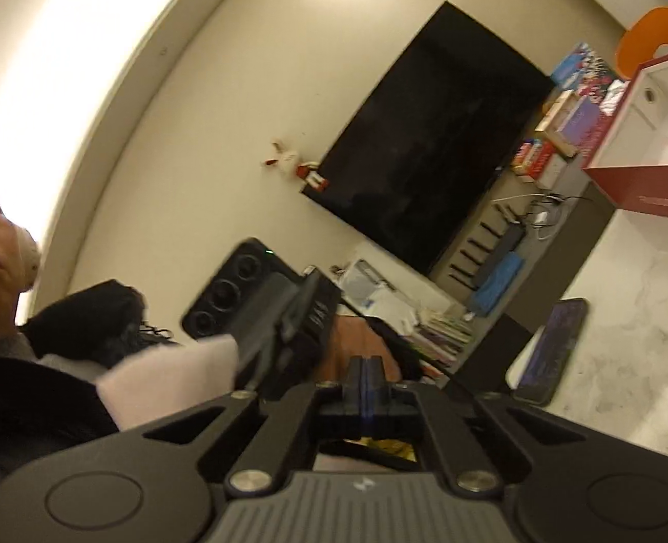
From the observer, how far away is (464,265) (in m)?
1.763

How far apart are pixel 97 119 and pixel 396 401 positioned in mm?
1923

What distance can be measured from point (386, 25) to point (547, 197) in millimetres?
1125

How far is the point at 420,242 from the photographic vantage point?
173.9 centimetres

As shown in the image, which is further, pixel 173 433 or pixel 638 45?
pixel 638 45

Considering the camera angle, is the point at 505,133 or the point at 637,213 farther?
the point at 505,133

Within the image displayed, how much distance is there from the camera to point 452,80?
1.549 m

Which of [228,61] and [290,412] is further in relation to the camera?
[228,61]

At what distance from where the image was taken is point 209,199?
1854 millimetres

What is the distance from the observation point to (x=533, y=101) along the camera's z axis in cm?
152.4

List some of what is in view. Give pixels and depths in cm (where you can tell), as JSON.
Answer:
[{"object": "phone", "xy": [551, 347], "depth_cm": 45.9}, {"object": "pink bag", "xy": [167, 378]}]

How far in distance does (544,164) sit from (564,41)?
0.763 metres

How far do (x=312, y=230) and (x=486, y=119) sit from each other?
3.227 ft

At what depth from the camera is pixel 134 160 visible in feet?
6.009

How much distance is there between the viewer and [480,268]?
5.581ft

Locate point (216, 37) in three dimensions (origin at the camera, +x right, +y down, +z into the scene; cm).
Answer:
(-63.4, -121.6, 167.3)

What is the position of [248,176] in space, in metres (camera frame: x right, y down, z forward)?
(-0.424, -0.466, 1.815)

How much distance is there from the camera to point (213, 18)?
5.412 ft
